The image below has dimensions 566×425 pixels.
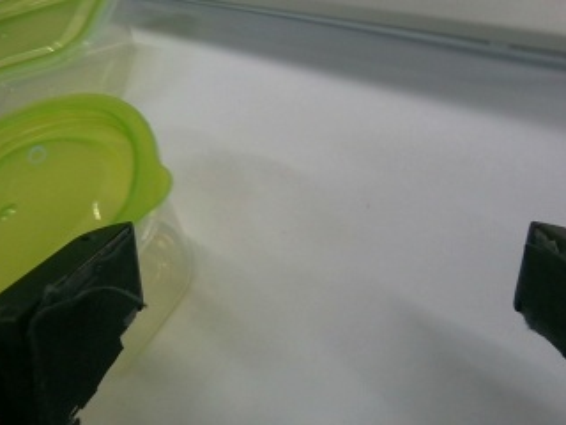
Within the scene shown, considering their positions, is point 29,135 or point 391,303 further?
point 29,135

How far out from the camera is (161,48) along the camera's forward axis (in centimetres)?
28.3

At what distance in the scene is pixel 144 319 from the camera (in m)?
0.158

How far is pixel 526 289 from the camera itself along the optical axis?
83 mm

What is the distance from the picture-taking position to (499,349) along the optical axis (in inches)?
4.65

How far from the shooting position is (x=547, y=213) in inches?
5.46

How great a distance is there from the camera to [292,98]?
21.4cm

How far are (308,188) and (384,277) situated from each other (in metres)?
0.055

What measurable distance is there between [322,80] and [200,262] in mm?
122

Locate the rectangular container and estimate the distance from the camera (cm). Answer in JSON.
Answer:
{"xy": [9, 36], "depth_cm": 24.8}

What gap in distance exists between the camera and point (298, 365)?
132 millimetres

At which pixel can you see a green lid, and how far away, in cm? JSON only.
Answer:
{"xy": [15, 197], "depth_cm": 14.9}

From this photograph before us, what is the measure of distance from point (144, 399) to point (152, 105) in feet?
0.571

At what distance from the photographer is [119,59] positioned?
29.1 centimetres

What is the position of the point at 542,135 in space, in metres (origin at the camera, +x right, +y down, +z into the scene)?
(0.109, -0.033, 0.158)

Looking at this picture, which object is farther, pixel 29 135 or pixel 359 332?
pixel 29 135

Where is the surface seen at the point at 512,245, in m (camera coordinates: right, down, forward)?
(0.083, 0.012, 0.136)

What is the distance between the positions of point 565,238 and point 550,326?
1.8 centimetres
